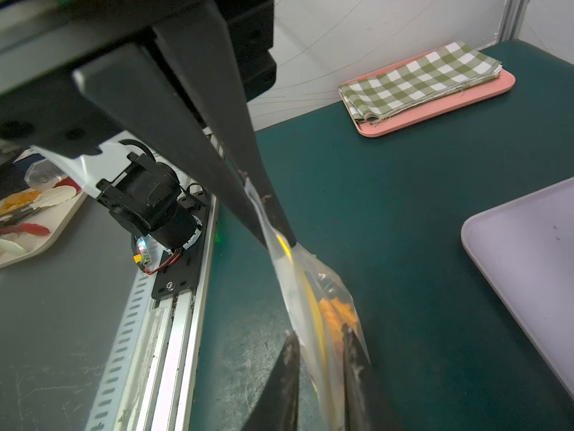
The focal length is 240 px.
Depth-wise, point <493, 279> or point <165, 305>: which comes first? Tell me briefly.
Of point <493, 279> and point <165, 305>, nearest the camera position is point <493, 279>.
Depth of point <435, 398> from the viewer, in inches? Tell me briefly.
Point <435, 398> appears at a camera distance of 8.5 inches.
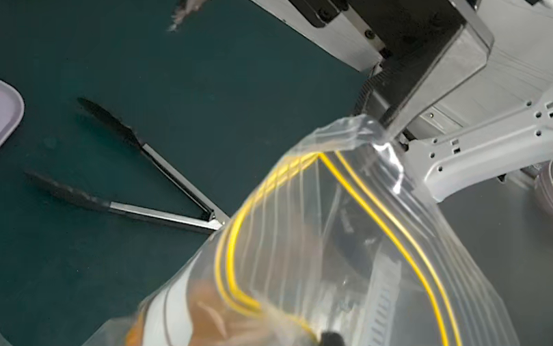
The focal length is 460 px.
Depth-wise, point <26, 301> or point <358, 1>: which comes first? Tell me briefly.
Of point <26, 301> and point <358, 1>, nearest the camera position is point <358, 1>.
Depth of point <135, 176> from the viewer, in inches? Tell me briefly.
Point <135, 176> appears at a camera distance of 22.4 inches.
